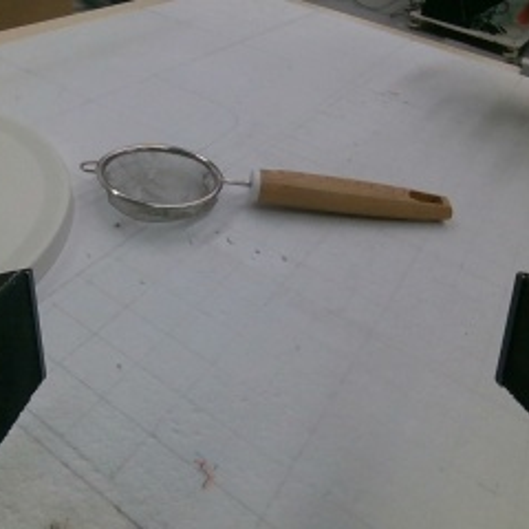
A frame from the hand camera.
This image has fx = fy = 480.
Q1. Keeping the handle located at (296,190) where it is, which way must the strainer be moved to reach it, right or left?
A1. right

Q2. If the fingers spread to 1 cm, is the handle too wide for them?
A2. yep

